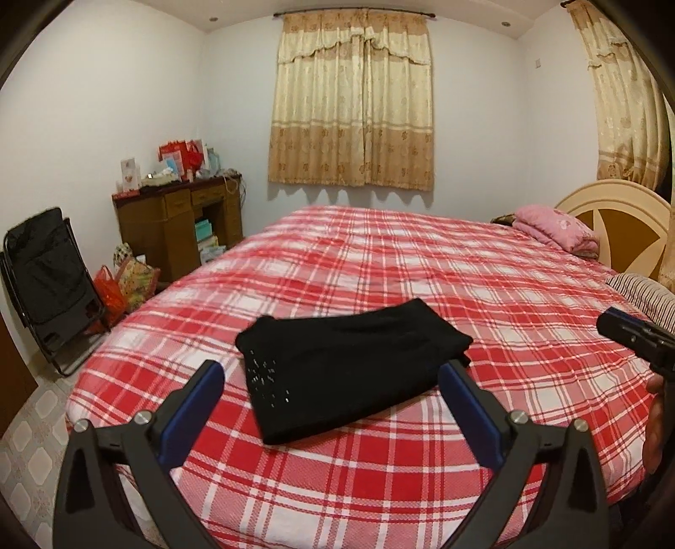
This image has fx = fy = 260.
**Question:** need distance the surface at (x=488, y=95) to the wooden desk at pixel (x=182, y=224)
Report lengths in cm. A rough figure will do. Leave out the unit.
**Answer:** 284

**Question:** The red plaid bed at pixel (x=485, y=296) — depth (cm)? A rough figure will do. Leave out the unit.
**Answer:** 52

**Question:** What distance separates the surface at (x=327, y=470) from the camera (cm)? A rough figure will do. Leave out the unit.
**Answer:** 20

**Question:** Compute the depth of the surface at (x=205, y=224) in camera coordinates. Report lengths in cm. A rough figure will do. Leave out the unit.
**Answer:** 194

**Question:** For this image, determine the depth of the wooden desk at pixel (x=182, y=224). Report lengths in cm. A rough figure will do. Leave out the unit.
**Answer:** 156

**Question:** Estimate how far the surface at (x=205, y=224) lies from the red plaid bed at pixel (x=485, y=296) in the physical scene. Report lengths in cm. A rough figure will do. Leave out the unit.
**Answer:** 207

